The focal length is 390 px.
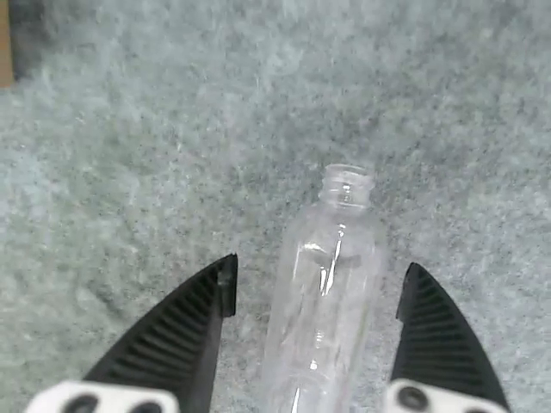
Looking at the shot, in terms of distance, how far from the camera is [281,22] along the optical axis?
0.149 metres

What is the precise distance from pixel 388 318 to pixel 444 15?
137 mm

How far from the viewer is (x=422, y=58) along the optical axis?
157mm

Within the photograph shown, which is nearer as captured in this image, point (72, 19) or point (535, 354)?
point (72, 19)

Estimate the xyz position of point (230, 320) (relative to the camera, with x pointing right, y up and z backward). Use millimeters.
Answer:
(-25, -55, -187)

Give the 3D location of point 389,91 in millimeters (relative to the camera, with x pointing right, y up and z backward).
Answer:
(44, 48, -160)

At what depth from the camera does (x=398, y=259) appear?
0.184 metres

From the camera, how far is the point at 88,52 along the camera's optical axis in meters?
0.148

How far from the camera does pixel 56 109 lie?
154mm

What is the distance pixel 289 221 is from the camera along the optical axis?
0.571 ft

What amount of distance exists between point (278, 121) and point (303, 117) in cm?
1.0

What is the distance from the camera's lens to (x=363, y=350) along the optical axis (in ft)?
0.652

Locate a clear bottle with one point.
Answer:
(328, 296)

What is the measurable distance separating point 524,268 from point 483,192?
4.8 centimetres

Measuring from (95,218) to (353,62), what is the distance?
4.98 inches

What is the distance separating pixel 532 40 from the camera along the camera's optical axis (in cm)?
15.7
